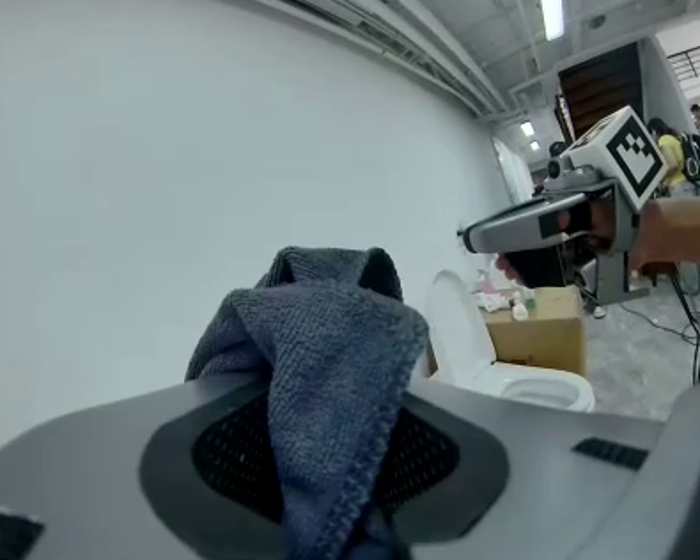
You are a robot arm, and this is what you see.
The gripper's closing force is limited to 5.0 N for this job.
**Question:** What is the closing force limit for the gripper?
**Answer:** The closing force limit is 5.0 N.

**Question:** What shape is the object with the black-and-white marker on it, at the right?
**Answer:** It is shaped like a cube.

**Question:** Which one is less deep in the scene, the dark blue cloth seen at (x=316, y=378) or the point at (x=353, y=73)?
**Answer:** The dark blue cloth seen at (x=316, y=378) is in front.

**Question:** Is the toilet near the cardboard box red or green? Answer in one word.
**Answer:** White.

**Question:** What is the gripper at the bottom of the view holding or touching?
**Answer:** It is holding a dark blue cloth.

